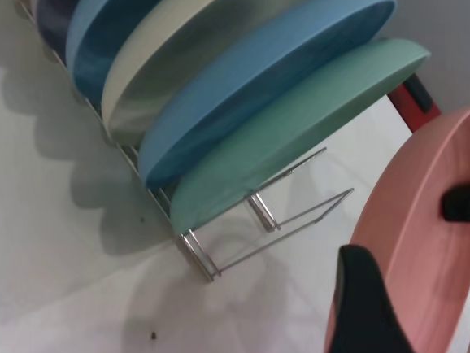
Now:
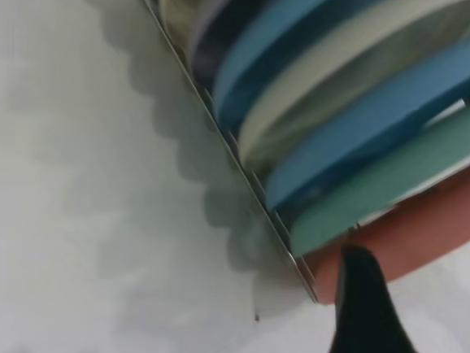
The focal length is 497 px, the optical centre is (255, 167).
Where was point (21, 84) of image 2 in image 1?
out of view
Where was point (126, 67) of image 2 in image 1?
out of view
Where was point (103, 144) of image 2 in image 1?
out of view
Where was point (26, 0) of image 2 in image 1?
out of view
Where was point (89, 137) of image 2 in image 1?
out of view
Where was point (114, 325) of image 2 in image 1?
out of view
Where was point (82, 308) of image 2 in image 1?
out of view
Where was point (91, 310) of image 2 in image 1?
out of view
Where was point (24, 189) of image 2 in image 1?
out of view
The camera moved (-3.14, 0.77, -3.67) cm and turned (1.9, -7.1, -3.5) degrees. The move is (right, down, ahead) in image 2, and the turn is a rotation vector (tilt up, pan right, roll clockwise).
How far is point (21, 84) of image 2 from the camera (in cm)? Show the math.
Match in image 1: out of view, so can't triangulate
Depth ≈ 32.0 cm
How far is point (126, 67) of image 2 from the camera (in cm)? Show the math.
Match in image 1: out of view, so can't triangulate
Depth ≈ 37.4 cm
